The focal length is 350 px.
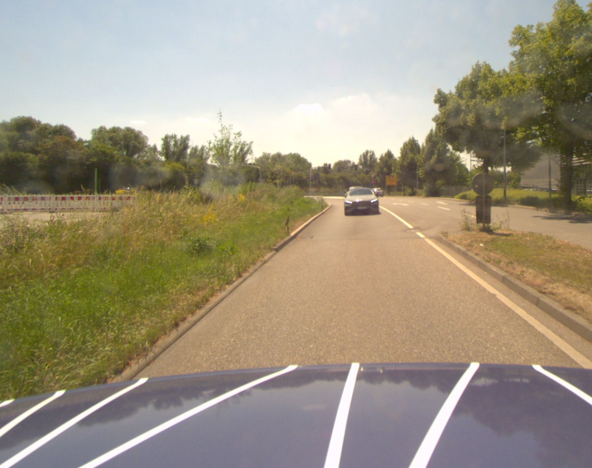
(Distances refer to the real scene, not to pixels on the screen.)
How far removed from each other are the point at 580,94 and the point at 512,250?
381 inches

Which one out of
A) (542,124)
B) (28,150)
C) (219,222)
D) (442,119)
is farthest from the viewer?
(28,150)

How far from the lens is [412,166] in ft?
177

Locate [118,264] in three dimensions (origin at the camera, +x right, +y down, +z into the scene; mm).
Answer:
(-2791, 436, 6432)

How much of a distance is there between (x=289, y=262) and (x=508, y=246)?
5.07 m

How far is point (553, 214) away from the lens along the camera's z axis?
1377 cm

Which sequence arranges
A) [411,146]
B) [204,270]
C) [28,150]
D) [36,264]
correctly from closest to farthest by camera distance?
[36,264]
[204,270]
[411,146]
[28,150]

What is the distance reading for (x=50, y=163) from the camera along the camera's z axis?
6257 centimetres

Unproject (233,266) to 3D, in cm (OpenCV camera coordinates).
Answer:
(-107, 56, 695)

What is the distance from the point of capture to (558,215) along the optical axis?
13.3m

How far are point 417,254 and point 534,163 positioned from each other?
20.0 metres

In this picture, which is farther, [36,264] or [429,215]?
[429,215]

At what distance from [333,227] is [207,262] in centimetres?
717

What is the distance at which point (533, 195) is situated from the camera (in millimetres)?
25261

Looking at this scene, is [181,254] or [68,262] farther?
[181,254]

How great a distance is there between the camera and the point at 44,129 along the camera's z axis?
272ft

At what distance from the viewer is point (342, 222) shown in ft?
50.9

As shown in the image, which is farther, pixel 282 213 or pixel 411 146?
pixel 411 146

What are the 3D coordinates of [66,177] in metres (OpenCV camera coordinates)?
(-37.99, -10.02, 66.88)

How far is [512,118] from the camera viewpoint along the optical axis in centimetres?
1609

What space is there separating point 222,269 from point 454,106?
70.9ft

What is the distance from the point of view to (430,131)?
4045 centimetres

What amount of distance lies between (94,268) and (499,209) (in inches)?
752
